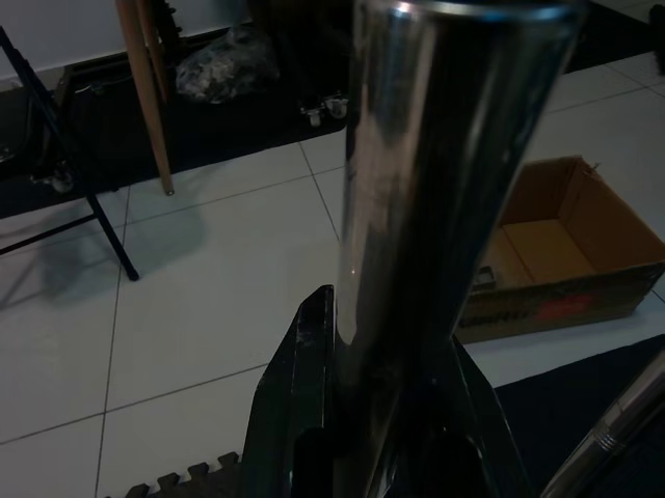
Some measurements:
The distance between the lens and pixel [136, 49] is 105.6 cm.
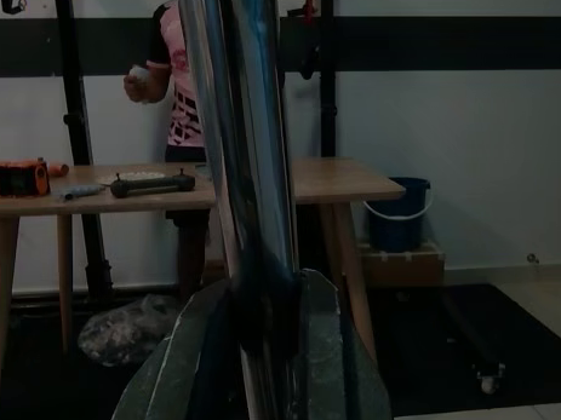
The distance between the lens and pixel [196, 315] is 8.9 cm.
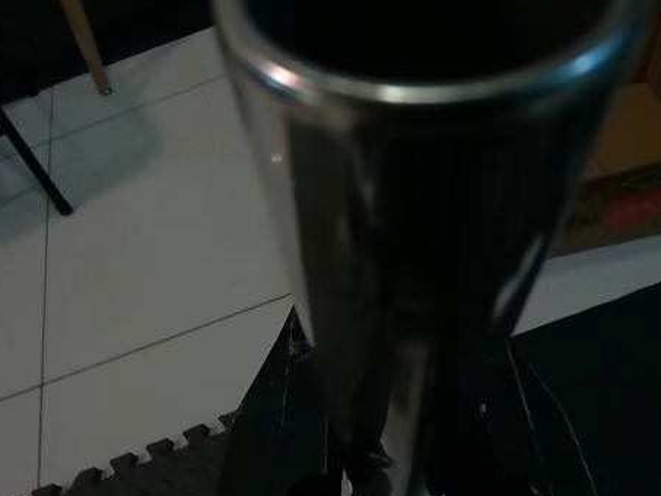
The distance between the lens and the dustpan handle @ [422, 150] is 4.8 cm.
